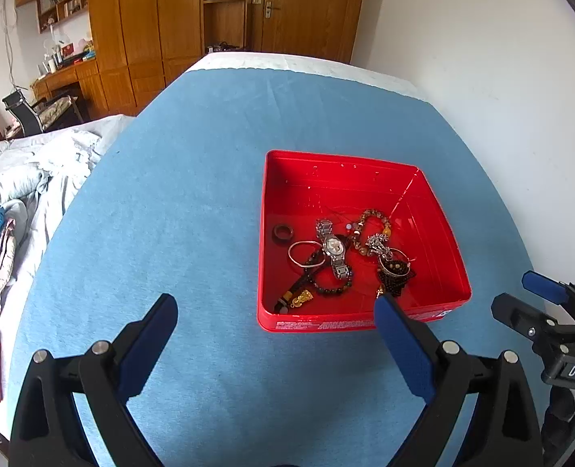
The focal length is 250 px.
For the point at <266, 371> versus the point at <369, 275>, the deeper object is the point at <369, 275>.
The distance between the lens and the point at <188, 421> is 18cm.
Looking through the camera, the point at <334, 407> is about 21cm away.
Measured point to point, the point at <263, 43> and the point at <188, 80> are 191cm apart.
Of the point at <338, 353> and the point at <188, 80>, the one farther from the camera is the point at <188, 80>.
